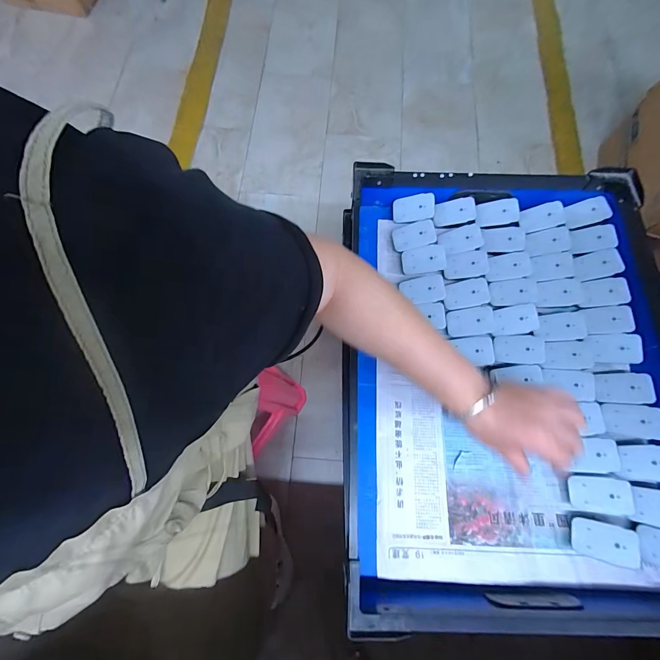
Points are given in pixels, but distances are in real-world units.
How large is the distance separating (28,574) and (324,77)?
1704 millimetres

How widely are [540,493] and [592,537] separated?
69mm

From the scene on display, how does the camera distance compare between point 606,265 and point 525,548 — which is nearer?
point 525,548

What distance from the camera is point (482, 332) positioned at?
0.534 meters

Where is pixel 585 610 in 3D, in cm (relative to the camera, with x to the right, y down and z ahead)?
(29.3, 32.1, 39.4)

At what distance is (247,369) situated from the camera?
260 mm

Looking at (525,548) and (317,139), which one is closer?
(525,548)

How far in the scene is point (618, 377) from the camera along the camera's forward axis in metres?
0.503

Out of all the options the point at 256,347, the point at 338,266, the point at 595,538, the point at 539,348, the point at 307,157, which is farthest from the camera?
the point at 307,157

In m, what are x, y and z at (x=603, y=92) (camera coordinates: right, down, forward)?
(1.056, -0.915, 1.329)

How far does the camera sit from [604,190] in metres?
0.563

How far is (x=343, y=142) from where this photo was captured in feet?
4.376

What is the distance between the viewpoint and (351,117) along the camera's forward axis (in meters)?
1.352

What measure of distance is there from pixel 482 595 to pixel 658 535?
24.0 centimetres

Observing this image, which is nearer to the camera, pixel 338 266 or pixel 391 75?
pixel 338 266

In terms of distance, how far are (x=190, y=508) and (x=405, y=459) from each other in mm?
290

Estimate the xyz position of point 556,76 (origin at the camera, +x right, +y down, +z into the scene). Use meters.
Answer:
(0.865, -0.970, 1.316)

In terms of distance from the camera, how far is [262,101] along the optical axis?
4.505ft

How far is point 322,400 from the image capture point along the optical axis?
3.449 ft

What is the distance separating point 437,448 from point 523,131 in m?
1.383

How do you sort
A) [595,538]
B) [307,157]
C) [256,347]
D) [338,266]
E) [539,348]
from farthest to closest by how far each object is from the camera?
[307,157] → [539,348] → [595,538] → [338,266] → [256,347]

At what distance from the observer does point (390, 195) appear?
0.593 metres

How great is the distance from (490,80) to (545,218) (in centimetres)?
119.6
